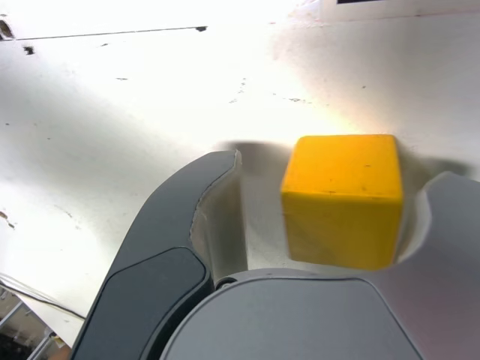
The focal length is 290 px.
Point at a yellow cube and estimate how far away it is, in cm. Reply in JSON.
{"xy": [342, 196], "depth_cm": 9.5}
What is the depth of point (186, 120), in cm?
14.9
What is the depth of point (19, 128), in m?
0.198
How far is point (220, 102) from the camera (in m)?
0.136
